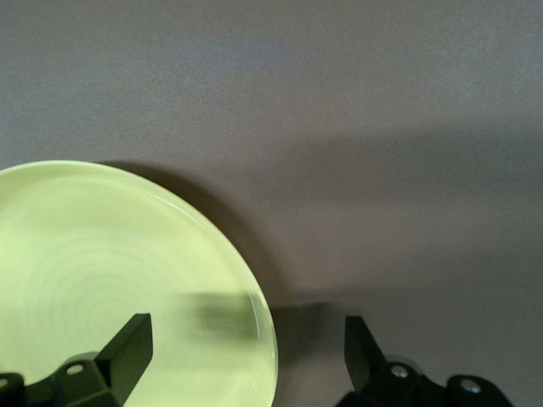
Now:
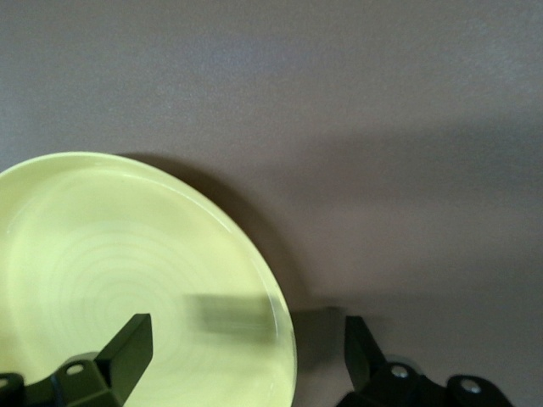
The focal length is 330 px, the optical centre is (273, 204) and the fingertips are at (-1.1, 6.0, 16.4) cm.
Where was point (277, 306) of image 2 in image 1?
[257, 303]
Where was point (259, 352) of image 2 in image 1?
[242, 348]
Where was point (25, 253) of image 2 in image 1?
[4, 259]
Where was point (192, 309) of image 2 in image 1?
[174, 311]
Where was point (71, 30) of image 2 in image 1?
[54, 38]
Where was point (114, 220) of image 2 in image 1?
[96, 226]
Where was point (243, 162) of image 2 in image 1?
[225, 170]
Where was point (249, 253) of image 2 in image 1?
[229, 254]
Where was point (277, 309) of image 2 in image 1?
[258, 306]
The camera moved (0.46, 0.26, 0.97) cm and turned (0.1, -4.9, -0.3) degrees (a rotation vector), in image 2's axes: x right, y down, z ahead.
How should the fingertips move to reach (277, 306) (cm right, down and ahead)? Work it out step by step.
In image 1: (257, 303)
Lens distortion: small
Without the rotation = (257, 303) rotated by (-0.1, 4.9, 0.3) degrees = (285, 304)
Disparity in x = 285 - 277 = 8 px, too small to triangulate
Depth by eye ≈ 14.9 cm
Right of the camera = (x - centre x) · depth / focal length = (277 - 273) · 14.9 / 330 = 0.2 cm
Down from the camera = (y - centre y) · depth / focal length = (306 - 204) · 14.9 / 330 = 4.6 cm
From the fingertips = (right, down, depth) - fingertips = (0.2, 4.6, 14.9) - (-1.1, 6.0, 16.4) = (1.3, -1.4, -1.5) cm
If I closed now, would that point be between the fingertips? maybe
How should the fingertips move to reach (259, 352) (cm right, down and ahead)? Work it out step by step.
In image 1: (242, 348)
Lens distortion: small, but the parallax is too slight for a reliable depth
Depth by eye ≈ 16.0 cm
Right of the camera = (x - centre x) · depth / focal length = (259 - 273) · 16.0 / 330 = -0.7 cm
Down from the camera = (y - centre y) · depth / focal length = (352 - 204) · 16.0 / 330 = 7.2 cm
From the fingertips = (right, down, depth) - fingertips = (-0.7, 7.2, 16.0) - (-1.1, 6.0, 16.4) = (0.4, 1.2, -0.4) cm
If I closed now, would that point be between the fingertips? maybe
